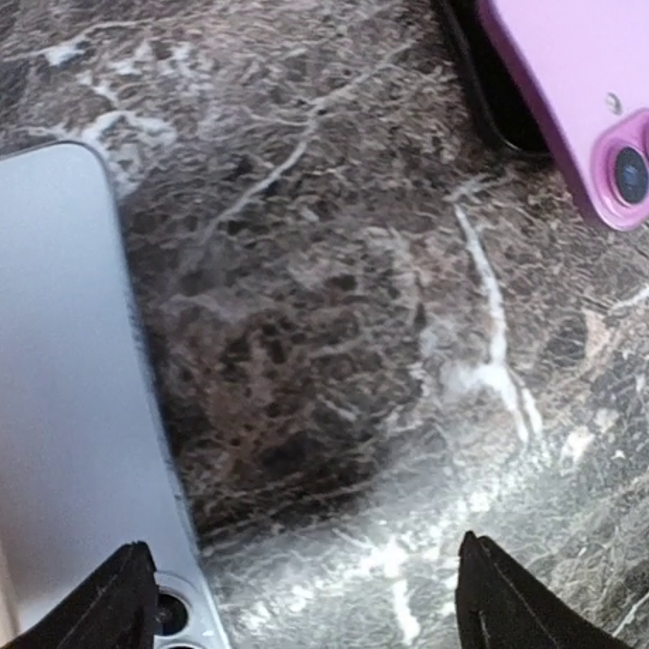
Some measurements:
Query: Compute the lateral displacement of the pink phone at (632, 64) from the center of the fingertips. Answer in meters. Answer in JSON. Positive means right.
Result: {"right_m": 0.085}
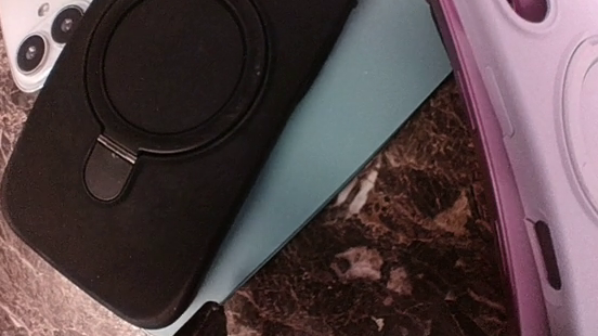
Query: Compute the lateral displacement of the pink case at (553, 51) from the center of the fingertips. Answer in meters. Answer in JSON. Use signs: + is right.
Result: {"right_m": 0.056}
